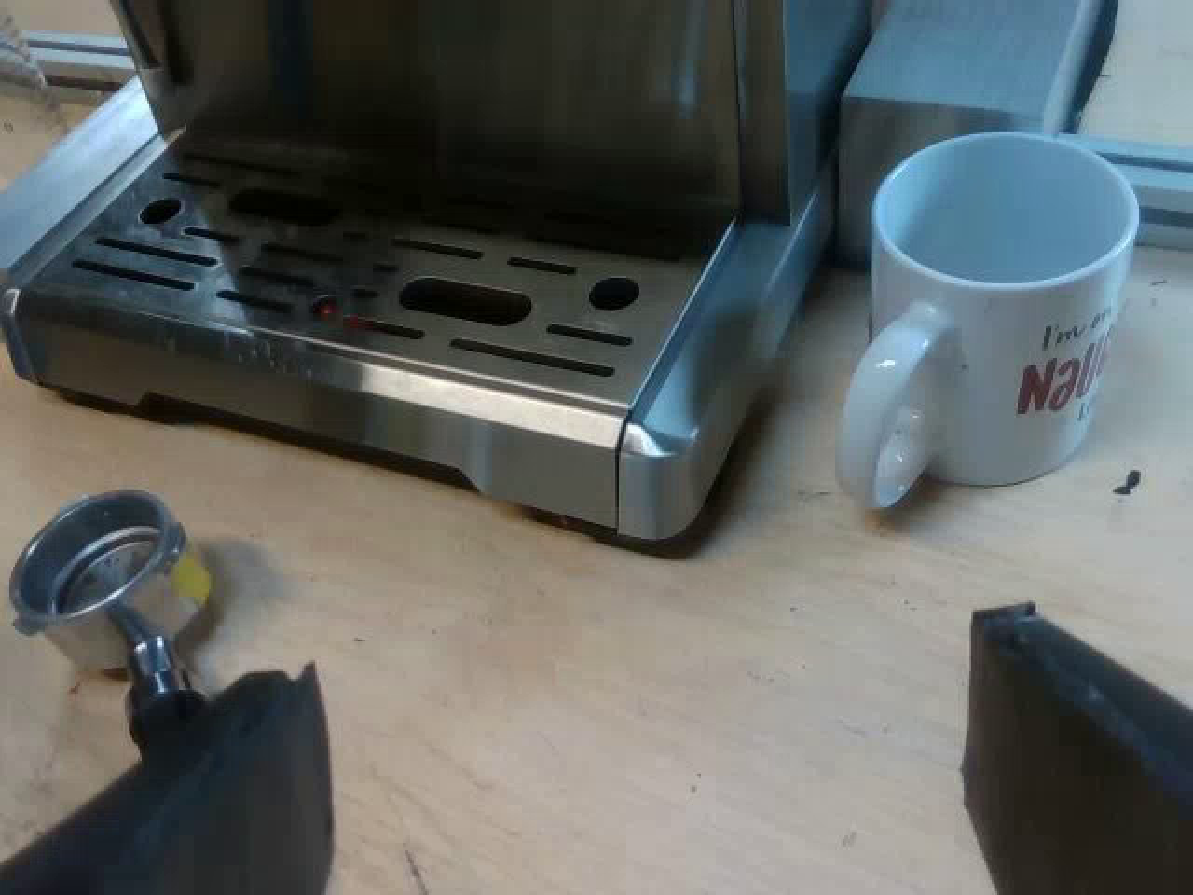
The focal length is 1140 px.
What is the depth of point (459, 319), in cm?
43.1
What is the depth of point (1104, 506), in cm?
40.2
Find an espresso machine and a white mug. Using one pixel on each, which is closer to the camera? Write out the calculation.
Espresso machine: pixel (498, 241), depth ≈ 45.9 cm
White mug: pixel (1003, 232), depth ≈ 41.1 cm
Comparison: 41.1 < 45.9
Closer to the camera: white mug
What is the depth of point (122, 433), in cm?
50.1
